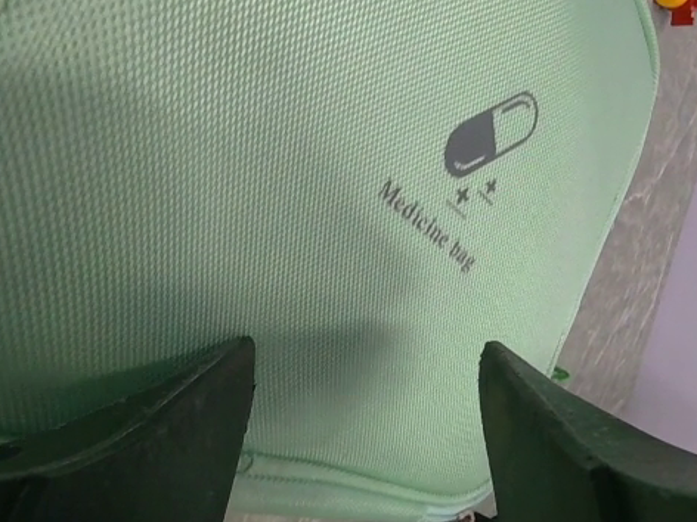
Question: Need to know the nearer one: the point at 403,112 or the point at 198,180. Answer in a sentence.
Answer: The point at 198,180 is in front.

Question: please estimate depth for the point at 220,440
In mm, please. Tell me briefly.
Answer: Approximately 126 mm.

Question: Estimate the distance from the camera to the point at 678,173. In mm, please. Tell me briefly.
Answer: Looks like 653 mm.

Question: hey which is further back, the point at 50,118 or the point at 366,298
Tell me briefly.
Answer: The point at 366,298, I'd say.

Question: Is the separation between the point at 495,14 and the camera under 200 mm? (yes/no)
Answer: Yes

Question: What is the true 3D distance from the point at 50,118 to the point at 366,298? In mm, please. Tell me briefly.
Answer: About 91 mm apart.

